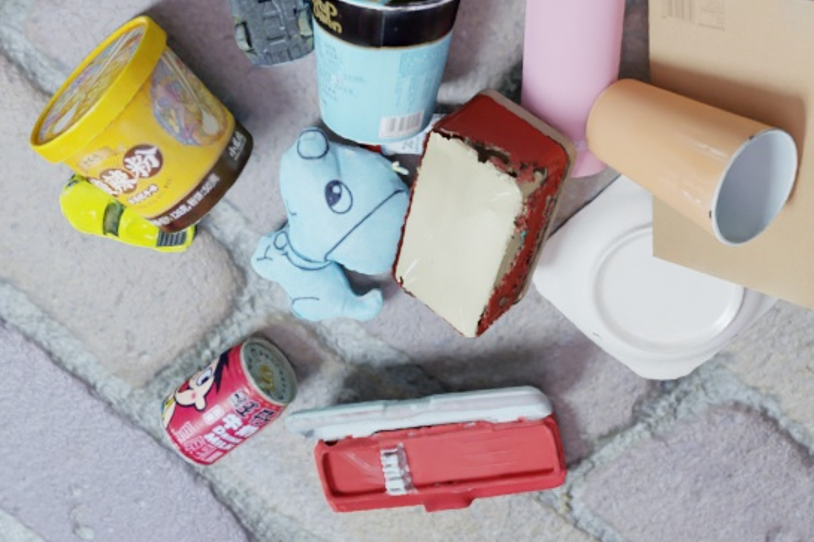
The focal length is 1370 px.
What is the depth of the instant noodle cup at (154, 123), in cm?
95.0
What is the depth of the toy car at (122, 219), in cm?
102.5
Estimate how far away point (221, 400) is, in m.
1.038
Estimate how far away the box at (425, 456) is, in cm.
107.7
